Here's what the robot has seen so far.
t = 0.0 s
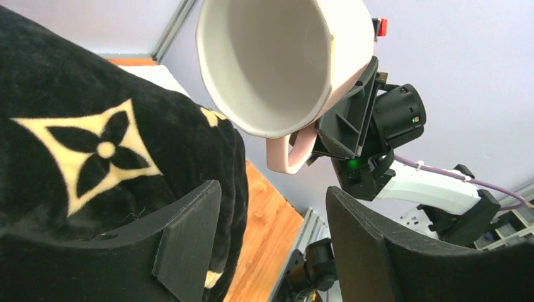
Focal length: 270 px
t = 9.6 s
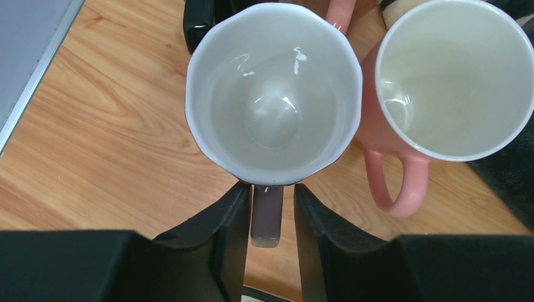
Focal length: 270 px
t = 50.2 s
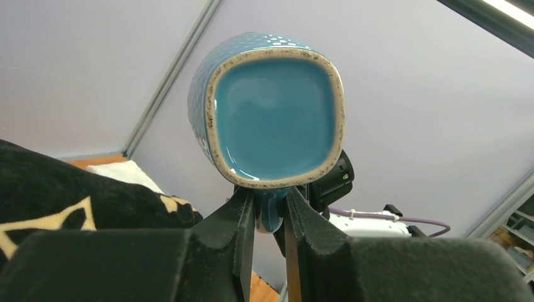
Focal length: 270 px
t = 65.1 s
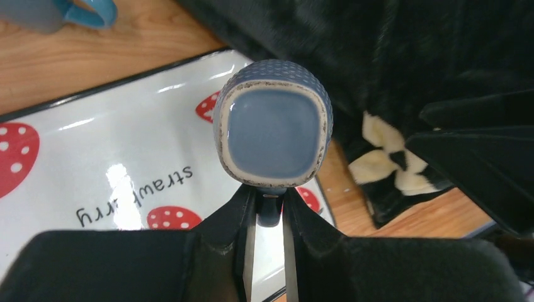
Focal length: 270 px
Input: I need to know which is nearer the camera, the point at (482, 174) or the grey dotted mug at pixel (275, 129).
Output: the grey dotted mug at pixel (275, 129)
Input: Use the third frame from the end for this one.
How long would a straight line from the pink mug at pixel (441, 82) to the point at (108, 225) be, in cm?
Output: ~28.1 cm
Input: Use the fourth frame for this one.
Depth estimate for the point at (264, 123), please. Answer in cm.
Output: ~10.3 cm
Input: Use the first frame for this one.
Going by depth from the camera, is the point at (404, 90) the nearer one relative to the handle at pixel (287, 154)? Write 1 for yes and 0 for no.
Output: 0
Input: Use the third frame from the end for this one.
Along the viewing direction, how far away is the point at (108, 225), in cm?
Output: ~23.3 cm
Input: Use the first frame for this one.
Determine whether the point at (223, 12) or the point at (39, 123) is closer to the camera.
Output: the point at (223, 12)
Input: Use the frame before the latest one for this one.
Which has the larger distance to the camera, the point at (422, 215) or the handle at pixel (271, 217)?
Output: the point at (422, 215)
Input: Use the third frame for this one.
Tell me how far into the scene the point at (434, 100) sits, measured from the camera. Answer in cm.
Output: ~74.1 cm
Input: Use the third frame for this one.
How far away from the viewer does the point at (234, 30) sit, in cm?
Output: ~86.8 cm
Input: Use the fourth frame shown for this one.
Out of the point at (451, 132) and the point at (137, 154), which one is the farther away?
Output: the point at (137, 154)
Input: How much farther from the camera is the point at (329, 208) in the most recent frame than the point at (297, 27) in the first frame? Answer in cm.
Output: 17.9 cm
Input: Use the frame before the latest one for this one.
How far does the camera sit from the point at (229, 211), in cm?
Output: ~9.8 cm
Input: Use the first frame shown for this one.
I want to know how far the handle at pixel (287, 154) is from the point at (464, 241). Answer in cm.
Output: ~48.1 cm
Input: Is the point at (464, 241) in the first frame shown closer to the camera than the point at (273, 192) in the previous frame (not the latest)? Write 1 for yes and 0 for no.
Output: 0
